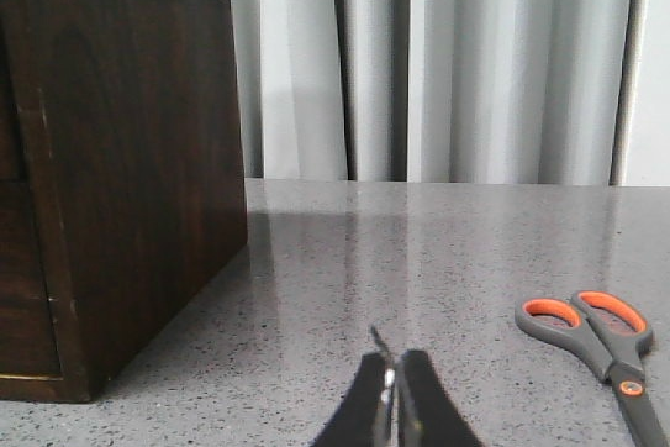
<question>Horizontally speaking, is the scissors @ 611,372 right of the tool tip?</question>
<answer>yes</answer>
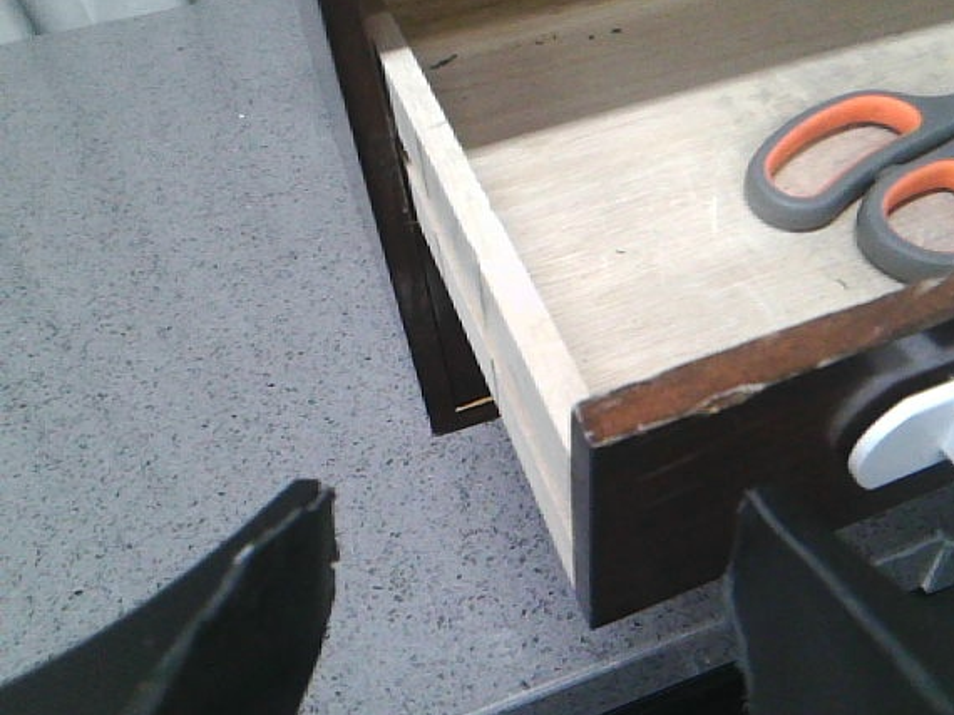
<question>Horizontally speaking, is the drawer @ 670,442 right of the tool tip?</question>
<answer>yes</answer>
